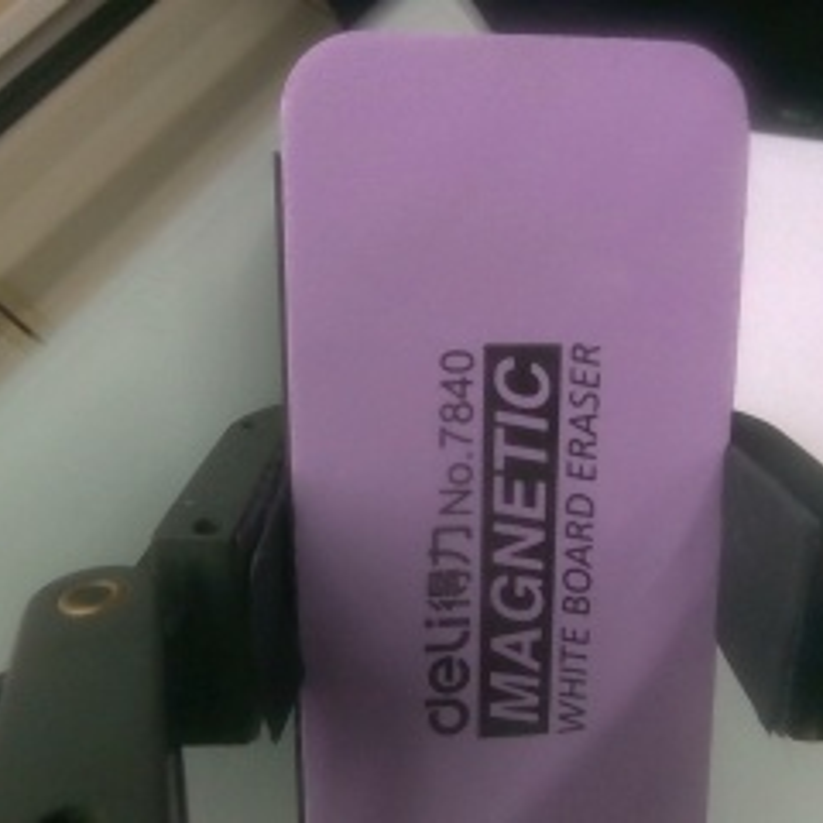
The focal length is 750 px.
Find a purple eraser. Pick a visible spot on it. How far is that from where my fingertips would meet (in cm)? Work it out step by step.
Where the fingertips would meet: at (485, 461), depth ≈ 11.4 cm
Purple eraser: at (516, 166), depth ≈ 7.9 cm
Ahead = object depth − fingertip depth = 7.9 − 11.4 = -3.5 cm
Right of the fingertips ≈ 0.0 cm
Down from the fingertips ≈ -3.4 cm
Distance = √(ahead² + right² + down²) = √((-3.5)² + 0.0² + (-3.4)²) = 4.9 cm
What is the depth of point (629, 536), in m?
0.085
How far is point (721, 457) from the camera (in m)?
0.085
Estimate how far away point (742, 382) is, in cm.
36.8
